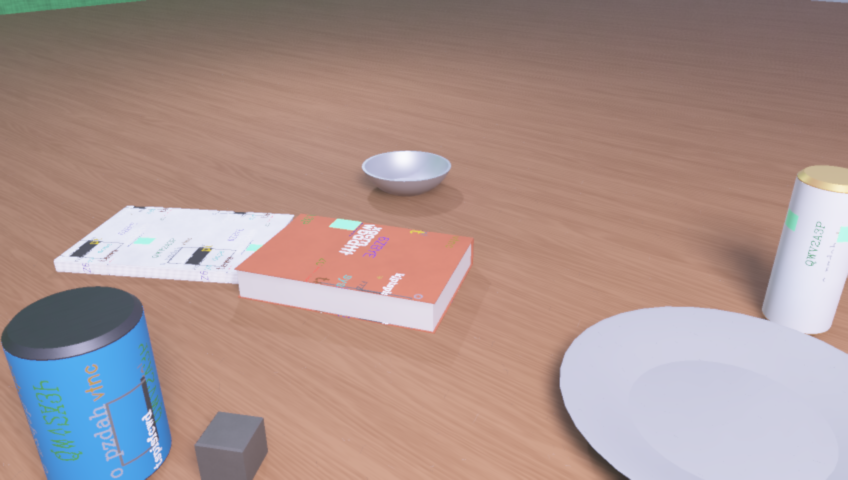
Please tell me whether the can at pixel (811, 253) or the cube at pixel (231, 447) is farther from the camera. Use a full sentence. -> Of the can at pixel (811, 253) and the cube at pixel (231, 447), the more distant from the viewpoint is the can.
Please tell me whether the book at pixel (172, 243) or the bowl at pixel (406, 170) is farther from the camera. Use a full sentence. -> Of the book at pixel (172, 243) and the bowl at pixel (406, 170), the more distant from the viewpoint is the bowl.
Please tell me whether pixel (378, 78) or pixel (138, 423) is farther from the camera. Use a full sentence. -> Of pixel (378, 78) and pixel (138, 423), the more distant from the viewpoint is pixel (378, 78).
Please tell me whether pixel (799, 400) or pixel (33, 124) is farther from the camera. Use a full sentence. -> Of pixel (799, 400) and pixel (33, 124), the more distant from the viewpoint is pixel (33, 124).
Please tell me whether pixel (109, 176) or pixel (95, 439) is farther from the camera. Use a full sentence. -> Of pixel (109, 176) and pixel (95, 439), the more distant from the viewpoint is pixel (109, 176).
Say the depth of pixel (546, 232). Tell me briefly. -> The depth at pixel (546, 232) is 0.736 m.
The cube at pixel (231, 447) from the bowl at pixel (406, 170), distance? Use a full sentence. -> Going straight from the cube at pixel (231, 447) to the bowl at pixel (406, 170) covers 0.539 m.
